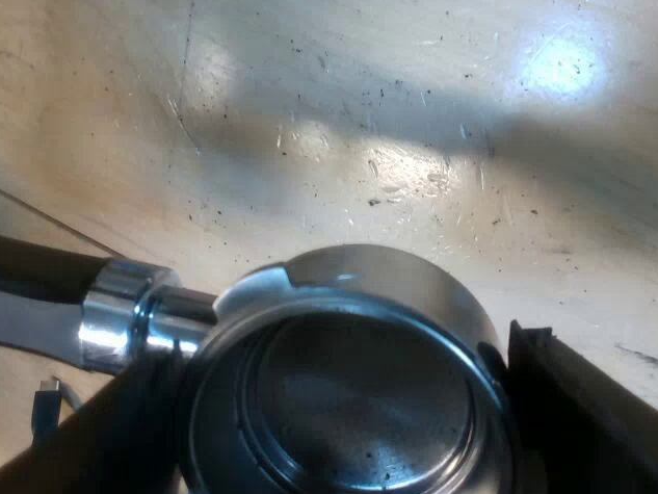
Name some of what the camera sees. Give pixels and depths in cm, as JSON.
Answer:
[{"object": "metal holder", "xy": [360, 309], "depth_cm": 10.1}, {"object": "shiny collar", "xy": [115, 309], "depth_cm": 14.1}]

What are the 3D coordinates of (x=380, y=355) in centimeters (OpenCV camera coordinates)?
(1.0, 2.1, 12.4)

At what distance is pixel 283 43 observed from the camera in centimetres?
24.6

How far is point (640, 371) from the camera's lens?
0.23 meters

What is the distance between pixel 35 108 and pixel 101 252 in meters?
0.07

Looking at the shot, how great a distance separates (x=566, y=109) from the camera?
0.21m

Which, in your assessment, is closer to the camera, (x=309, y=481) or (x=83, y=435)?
(x=83, y=435)

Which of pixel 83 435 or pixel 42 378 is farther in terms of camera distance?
pixel 42 378

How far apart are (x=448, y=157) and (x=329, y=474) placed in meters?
0.13

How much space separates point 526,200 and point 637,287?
0.155 feet

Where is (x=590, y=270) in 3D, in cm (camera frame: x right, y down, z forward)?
(9.1, 0.8, 22.2)

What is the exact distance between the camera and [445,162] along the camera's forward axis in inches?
9.15

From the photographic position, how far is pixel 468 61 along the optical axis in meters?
0.22

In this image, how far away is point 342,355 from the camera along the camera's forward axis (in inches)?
4.97

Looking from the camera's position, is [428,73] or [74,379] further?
[74,379]

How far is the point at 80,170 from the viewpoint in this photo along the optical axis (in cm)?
31.1

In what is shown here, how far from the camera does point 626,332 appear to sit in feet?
0.73

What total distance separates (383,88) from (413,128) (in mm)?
18
